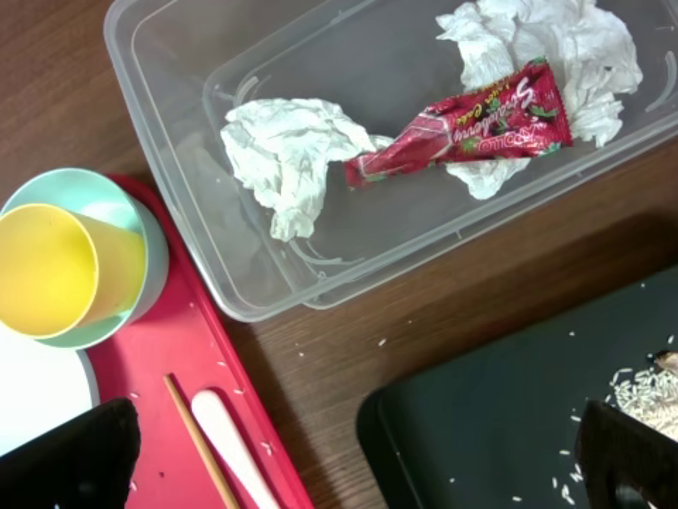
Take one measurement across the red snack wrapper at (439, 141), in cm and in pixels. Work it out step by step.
Physical span: about 13.5 cm
Opposite edges: (346, 175), (561, 99)
Span in pixels = sqrt((561 - 346)^2 + (175 - 99)^2) = 228 px
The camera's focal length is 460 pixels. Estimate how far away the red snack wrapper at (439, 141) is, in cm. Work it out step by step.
Distance = focal length * physical span / span in pixels = 460 * 13.5 / 228 = 27.2 cm
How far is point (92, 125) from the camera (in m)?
0.35
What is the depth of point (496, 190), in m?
0.28
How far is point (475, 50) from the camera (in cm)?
28.4
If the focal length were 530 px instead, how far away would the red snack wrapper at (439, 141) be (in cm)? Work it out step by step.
Distance = focal length * physical span / span in pixels = 530 * 13.5 / 228 = 31.4 cm
